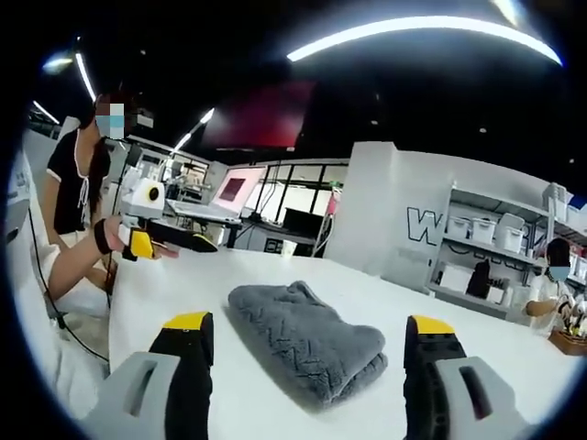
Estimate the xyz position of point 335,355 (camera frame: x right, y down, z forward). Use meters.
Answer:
(0.034, 0.142, 0.183)

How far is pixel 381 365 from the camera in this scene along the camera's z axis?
8.02 inches

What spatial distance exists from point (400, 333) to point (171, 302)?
488 mm

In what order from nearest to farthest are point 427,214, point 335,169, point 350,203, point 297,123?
point 297,123
point 427,214
point 350,203
point 335,169

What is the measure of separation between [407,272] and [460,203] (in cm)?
121.8

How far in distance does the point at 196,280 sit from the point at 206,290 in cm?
4.5

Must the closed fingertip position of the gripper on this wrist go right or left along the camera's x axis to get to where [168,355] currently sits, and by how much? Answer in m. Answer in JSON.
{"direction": "left", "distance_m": 0.070}

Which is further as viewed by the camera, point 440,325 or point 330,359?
point 330,359

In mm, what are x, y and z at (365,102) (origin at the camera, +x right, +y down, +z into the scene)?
(842, -1764, 2174)

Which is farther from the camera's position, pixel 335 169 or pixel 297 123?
pixel 335 169

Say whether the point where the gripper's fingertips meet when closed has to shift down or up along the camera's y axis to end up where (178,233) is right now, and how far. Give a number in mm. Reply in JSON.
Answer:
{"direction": "up", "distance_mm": 48}

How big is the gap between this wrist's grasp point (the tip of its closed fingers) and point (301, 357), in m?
0.097

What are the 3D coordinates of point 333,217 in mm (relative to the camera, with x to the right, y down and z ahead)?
(448, -178, 3013)

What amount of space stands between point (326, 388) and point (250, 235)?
2481 mm

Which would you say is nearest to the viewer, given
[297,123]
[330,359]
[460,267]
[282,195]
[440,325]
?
[440,325]

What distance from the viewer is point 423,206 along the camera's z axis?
2.386m

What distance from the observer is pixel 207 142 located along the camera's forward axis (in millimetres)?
822

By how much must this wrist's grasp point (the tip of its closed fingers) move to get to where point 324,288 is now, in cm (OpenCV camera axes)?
(5.3, 14.1, 49.3)

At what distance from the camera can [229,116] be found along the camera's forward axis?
773mm

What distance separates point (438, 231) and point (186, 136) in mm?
6240

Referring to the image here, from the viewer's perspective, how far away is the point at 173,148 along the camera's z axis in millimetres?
5050

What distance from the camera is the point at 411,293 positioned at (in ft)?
2.747

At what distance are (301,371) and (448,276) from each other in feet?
7.351

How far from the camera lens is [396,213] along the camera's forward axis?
2624 millimetres

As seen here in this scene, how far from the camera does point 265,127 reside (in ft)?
2.226

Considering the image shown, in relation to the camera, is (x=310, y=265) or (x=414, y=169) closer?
(x=310, y=265)

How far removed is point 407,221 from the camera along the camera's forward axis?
250.8cm
